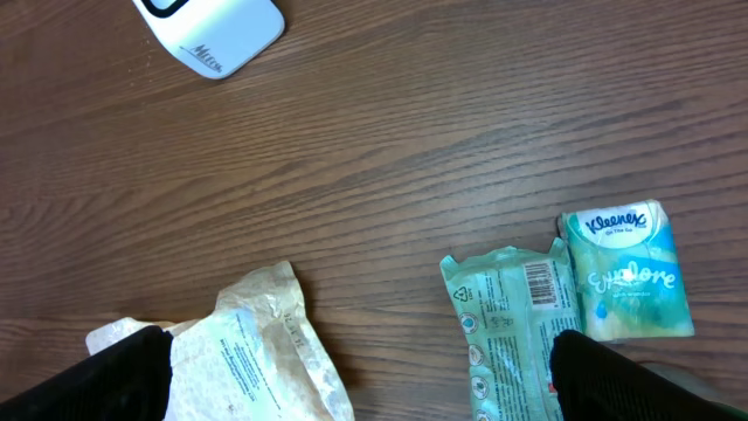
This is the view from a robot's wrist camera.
Q1. How far off is the green packet seen at 510,285 from the Kleenex pack seen at 620,237?
A1. 6.6 cm

Q2. How far from the camera would you say the green packet seen at 510,285 is?
A2. 23.2 cm

Q3. What's the physical length of the Kleenex pack seen at 620,237?
A3. 7.1 cm

